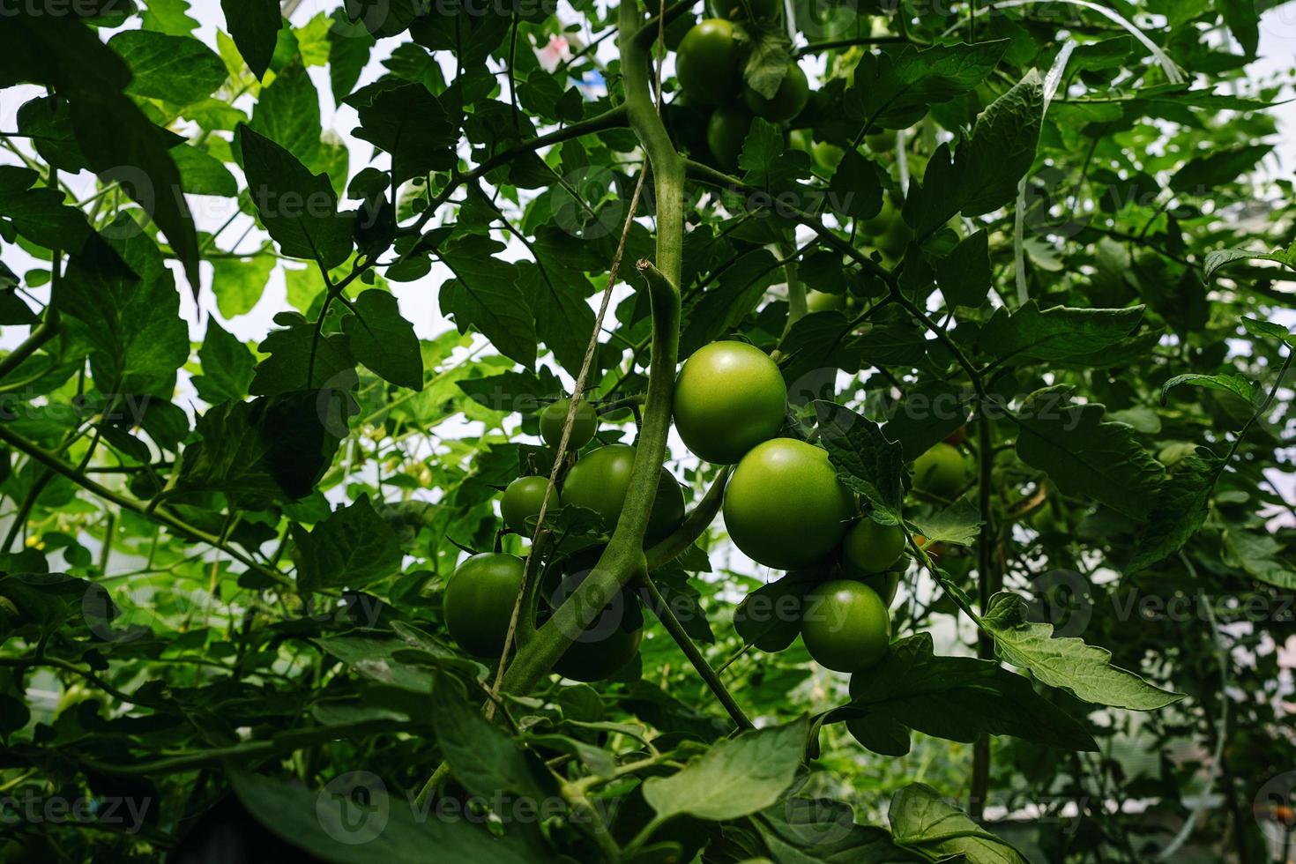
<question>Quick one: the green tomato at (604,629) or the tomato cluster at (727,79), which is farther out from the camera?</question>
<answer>tomato cluster</answer>
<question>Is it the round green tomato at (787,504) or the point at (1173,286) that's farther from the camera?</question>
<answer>point at (1173,286)</answer>
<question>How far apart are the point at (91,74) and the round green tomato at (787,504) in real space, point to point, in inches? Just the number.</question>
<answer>13.1</answer>
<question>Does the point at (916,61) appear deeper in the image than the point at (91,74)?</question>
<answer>Yes.</answer>
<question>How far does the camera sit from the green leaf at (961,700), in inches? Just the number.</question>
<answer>20.9</answer>
